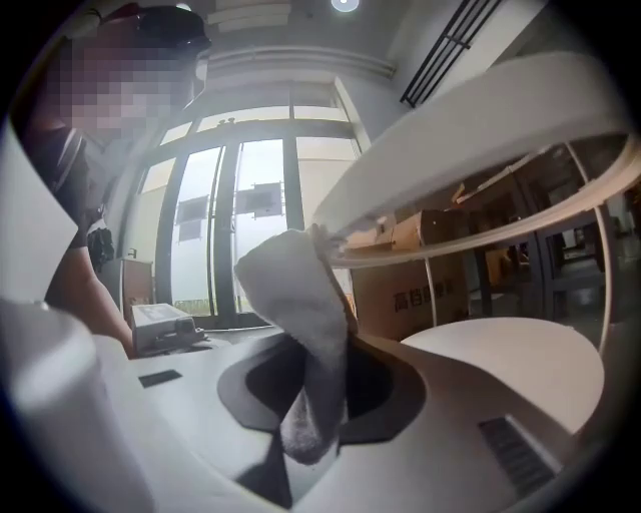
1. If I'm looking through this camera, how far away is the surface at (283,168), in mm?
about 1680 millimeters
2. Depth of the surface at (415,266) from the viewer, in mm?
about 603 millimeters
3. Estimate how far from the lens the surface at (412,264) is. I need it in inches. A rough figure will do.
about 24 inches
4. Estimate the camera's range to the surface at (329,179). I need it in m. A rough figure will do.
about 1.83 meters
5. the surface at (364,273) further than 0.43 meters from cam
yes
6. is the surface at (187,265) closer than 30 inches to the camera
no
